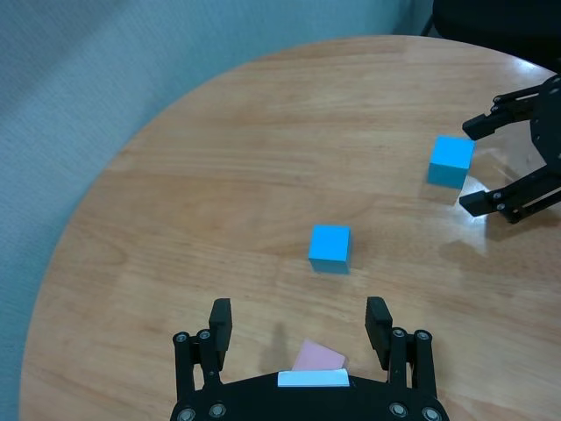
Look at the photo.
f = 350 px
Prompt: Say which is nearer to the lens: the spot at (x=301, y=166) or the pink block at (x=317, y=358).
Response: the pink block at (x=317, y=358)

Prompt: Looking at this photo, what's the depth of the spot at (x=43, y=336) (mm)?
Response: 344 millimetres

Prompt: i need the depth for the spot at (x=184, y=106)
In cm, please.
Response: 46.7 centimetres

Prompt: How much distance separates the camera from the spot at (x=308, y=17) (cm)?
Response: 72.3 centimetres

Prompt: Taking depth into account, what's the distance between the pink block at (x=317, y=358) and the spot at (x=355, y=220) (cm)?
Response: 12.9 centimetres

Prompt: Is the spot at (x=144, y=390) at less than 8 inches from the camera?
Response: no

